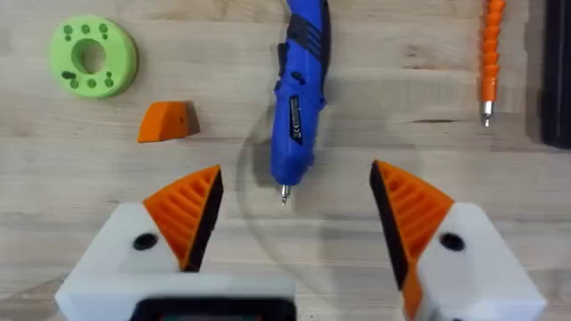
1. Estimate the true distance between the spot at [222, 52] and the spot at [45, 212]. Measure in inches.
11.4 inches
2. Is the spot at [393, 301] out past 30 inches from the camera? (Y/N)
N
3. How far from the camera would you say the spot at [304, 165] is? Measure in inches.
13.6 inches
4. i need the depth for the spot at [45, 212]
Measure in inches.
15.5 inches
5. Does the gap between the lens and the spot at [325, 287] exceed 8.7 inches? (Y/N)
Y
6. Could you work out the distance between the spot at [119, 134] and the spot at [325, 287]? Measure in inches.
12.1 inches
7. How far is the spot at [350, 283] from me, looking through this camera? Measure in inches.
15.8 inches
